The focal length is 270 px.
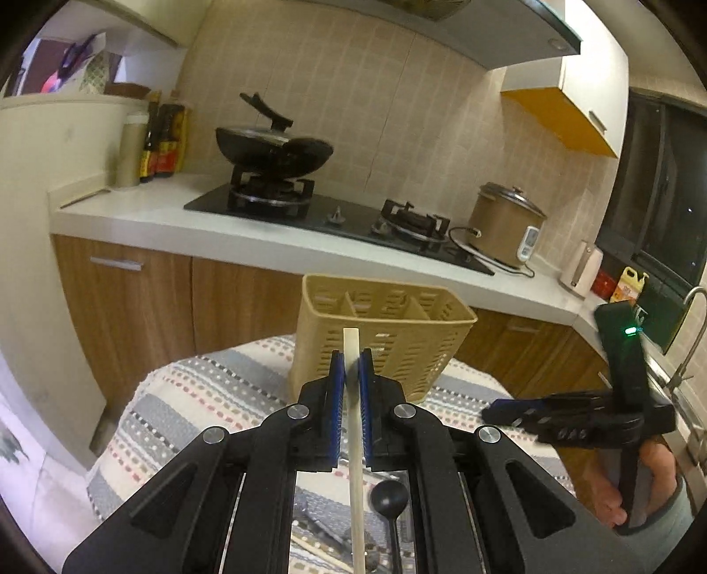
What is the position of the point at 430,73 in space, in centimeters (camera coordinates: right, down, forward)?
(29.1, -82.9, 75.2)

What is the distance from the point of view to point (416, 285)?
315mm

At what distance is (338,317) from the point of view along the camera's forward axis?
225 millimetres

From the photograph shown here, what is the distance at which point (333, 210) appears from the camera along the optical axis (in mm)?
680

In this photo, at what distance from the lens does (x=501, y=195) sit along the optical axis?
747 millimetres

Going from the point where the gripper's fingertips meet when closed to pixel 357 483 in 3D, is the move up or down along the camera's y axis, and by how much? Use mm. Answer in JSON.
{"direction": "down", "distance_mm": 62}

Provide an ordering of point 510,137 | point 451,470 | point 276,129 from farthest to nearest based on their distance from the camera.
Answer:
point 510,137 > point 276,129 > point 451,470

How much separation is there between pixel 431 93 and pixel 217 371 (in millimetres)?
1092

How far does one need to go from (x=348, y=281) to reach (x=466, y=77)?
1.078m

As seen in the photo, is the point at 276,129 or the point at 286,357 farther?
the point at 276,129

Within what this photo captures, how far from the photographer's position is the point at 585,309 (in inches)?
29.53

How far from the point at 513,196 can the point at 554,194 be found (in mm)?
681

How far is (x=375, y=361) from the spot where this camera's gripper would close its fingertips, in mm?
141

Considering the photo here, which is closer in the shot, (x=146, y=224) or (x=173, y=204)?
(x=146, y=224)

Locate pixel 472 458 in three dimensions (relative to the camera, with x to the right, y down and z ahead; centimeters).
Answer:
(3.5, 4.9, 6.3)

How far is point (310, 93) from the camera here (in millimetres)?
751

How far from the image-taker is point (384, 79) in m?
0.755

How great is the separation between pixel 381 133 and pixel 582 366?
106.2 centimetres

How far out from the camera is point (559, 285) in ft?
3.028

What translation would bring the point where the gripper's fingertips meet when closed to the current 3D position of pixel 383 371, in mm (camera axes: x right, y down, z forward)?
(32, 50, 147)

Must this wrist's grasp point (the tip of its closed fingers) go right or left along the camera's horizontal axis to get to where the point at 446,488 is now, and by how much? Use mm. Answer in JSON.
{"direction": "right", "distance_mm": 23}

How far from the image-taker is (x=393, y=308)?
12.74 inches

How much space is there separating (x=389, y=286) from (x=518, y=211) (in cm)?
69.2

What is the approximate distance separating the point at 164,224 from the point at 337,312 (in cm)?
32.8

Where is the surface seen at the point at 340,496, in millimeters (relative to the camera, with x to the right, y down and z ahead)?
(-13, 199, 209)

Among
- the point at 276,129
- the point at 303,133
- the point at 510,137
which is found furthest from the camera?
the point at 510,137

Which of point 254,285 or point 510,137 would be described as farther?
point 510,137
